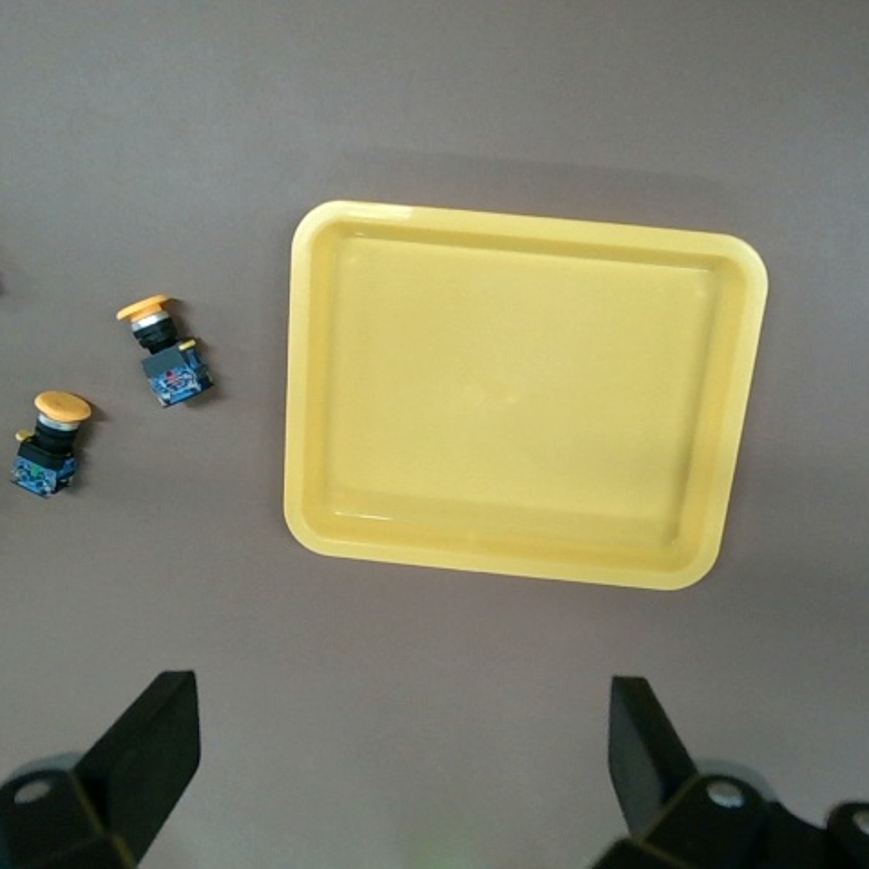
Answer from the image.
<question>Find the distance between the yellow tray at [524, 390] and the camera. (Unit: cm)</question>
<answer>53.5</answer>
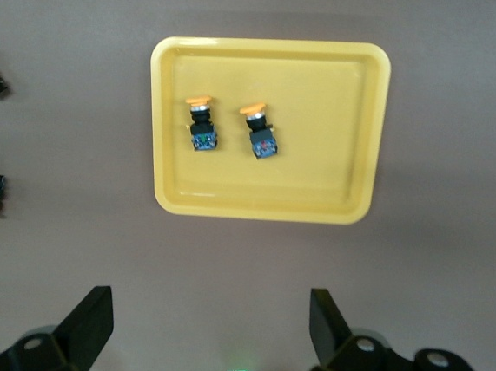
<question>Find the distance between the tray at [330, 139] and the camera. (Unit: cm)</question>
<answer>51.4</answer>
